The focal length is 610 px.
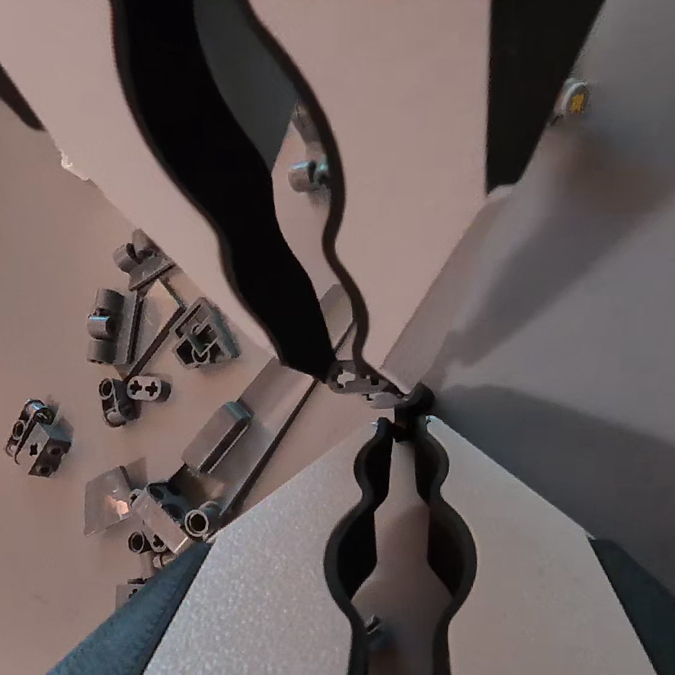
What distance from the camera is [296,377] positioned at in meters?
0.178

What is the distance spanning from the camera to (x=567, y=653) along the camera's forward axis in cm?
6.6

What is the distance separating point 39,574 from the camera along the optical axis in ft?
0.695

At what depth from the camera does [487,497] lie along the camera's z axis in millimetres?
99

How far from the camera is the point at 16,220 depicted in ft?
0.923

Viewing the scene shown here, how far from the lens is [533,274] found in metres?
0.151

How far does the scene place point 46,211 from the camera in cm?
27.2

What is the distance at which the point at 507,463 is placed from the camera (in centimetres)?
13.8
